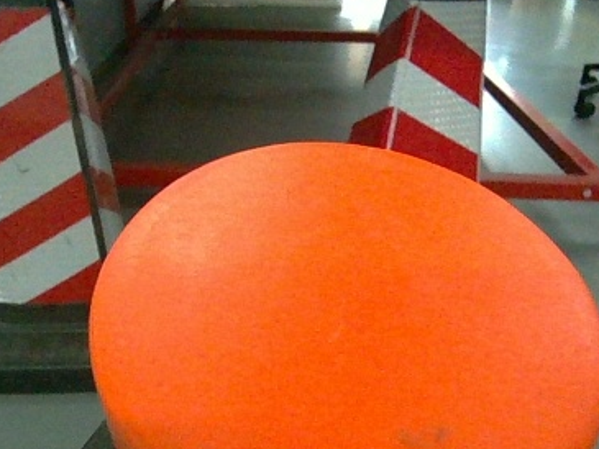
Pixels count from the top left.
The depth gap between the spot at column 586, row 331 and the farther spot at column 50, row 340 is eighty-six centimetres.
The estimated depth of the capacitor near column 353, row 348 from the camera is six centimetres.
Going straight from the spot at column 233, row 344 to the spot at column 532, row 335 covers three centimetres.
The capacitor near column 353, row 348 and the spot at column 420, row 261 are one centimetre apart.
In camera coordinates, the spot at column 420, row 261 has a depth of six centimetres.
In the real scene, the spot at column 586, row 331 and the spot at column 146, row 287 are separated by four centimetres, point to point.
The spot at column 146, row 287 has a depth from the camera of six centimetres.
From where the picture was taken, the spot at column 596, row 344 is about seven centimetres away.
